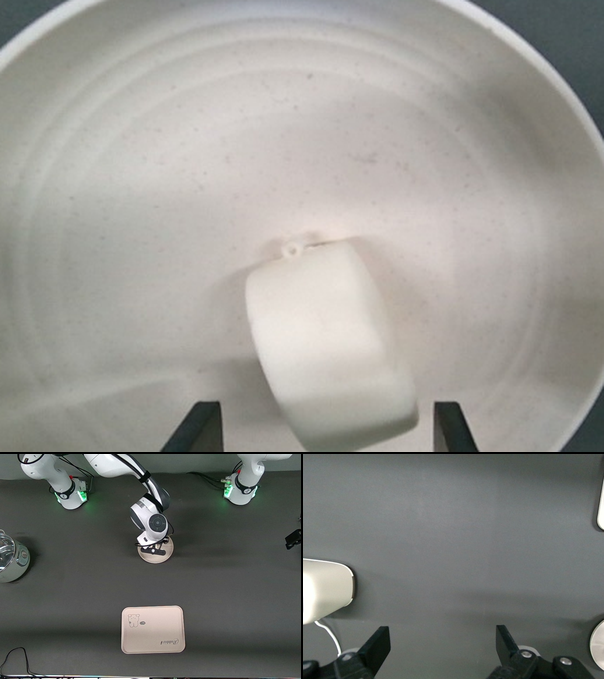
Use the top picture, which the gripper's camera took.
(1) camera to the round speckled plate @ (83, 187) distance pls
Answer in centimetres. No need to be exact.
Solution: 16 centimetres, roughly.
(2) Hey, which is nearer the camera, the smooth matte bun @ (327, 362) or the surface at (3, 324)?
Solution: I'd say the smooth matte bun @ (327, 362).
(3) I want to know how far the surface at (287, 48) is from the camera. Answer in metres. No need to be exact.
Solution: Roughly 0.15 metres from the viewpoint.
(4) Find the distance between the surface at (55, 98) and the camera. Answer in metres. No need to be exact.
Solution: About 0.14 metres.
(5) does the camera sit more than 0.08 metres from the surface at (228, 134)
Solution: yes
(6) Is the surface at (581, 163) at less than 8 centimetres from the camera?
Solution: no
